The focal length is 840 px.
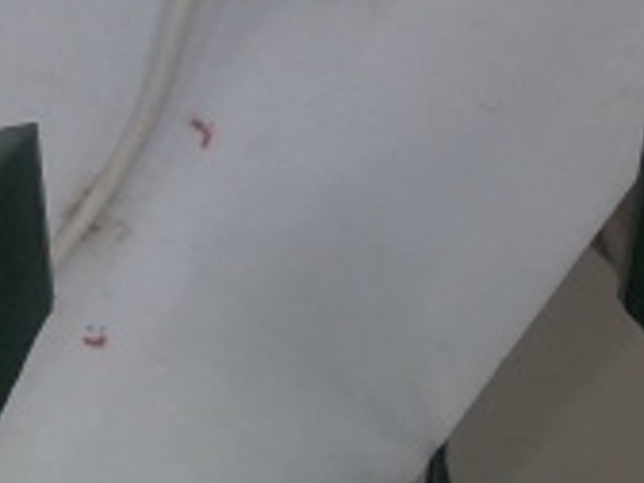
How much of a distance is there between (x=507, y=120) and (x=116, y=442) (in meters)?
0.20

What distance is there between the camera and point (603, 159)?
304 mm

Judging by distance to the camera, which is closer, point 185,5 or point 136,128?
point 185,5

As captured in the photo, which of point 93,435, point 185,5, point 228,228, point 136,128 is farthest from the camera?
point 93,435

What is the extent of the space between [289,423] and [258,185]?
10.3 cm

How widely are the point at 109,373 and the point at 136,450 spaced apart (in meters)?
0.04

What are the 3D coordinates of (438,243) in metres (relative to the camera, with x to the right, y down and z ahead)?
(0.043, 0.000, 0.315)

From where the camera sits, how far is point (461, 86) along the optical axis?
29.1 cm

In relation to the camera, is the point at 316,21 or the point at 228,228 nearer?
the point at 316,21

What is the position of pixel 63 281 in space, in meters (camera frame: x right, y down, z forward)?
(-0.100, 0.015, 0.316)

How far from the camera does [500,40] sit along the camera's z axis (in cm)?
28.5

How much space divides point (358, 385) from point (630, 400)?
948mm

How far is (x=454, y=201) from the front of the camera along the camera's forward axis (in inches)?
12.14

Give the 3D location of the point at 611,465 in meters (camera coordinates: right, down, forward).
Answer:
(0.403, 0.312, 1.228)

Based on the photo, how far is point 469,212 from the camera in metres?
0.31

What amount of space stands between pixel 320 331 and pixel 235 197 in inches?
2.51

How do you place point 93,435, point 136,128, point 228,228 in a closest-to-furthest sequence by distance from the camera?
point 136,128
point 228,228
point 93,435

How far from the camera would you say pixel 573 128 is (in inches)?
11.78

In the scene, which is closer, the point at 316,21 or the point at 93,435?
the point at 316,21

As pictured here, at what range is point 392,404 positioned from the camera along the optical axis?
343 mm

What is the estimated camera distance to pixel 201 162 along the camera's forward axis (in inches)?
11.77

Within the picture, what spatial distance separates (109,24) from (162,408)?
0.509ft

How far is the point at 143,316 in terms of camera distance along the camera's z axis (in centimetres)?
32.3
